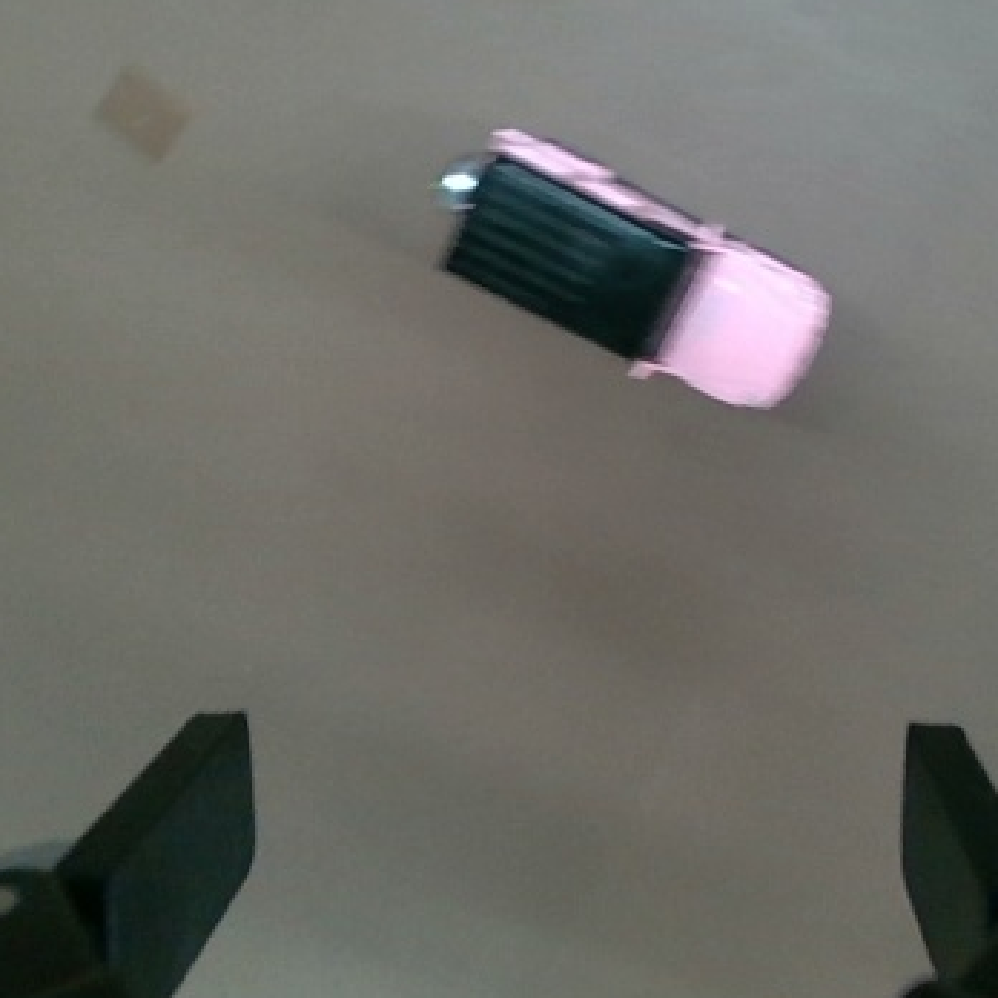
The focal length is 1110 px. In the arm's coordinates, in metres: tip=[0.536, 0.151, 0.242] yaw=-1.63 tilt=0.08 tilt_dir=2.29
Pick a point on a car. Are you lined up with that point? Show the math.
Car: at (658, 285)
Going straight down, the gripper lands at: (660, 397)
Offset right in the picture ≈ 0.002 m
Offset up in the picture ≈ 0.047 m
Picture right, in the arm's axes = (cos(yaw), sin(yaw)) = (cos(-1.63), sin(-1.63)) = (-0.059, -0.998)
Picture up, in the arm's axes = (-sin(yaw), cos(yaw)) = (0.998, -0.059)
Move = offset right · picture right + offset up · picture up = 0.002 · (-0.059, -0.998) + 0.047 · (0.998, -0.059) = (0.047, -0.005) m
New position = tip + move = (0.536, 0.151) + (0.047, -0.005) = (0.583, 0.146) m
Length of the move = √(0.047² + (-0.005)²) = 0.047 m
Lined up (within 0.02 m)? 0.047 ≥ 0.02, so no
